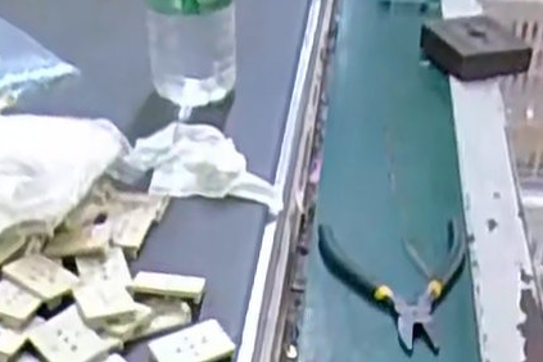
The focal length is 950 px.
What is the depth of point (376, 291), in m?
0.57
